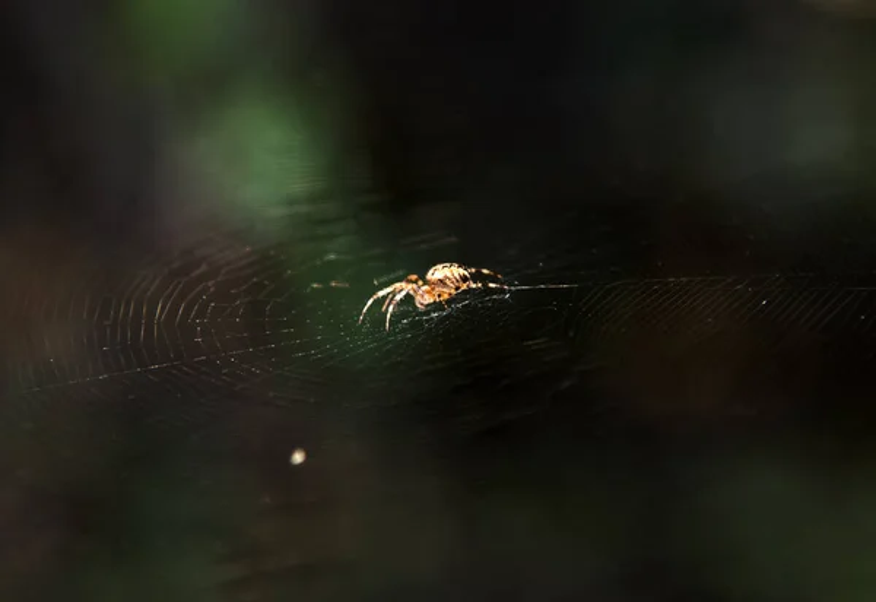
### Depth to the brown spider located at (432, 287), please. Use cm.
The camera is 18.0 cm from the brown spider located at (432, 287).

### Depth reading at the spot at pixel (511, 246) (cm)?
The camera is 17.2 cm from the spot at pixel (511, 246).

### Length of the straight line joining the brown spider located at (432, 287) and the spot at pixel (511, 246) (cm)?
They're about 1.7 cm apart.

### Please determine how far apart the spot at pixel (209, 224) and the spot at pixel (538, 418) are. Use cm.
Around 6.7 cm.

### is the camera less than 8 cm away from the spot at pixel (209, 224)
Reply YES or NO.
NO.

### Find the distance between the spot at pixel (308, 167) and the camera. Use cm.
17.0 cm or so.

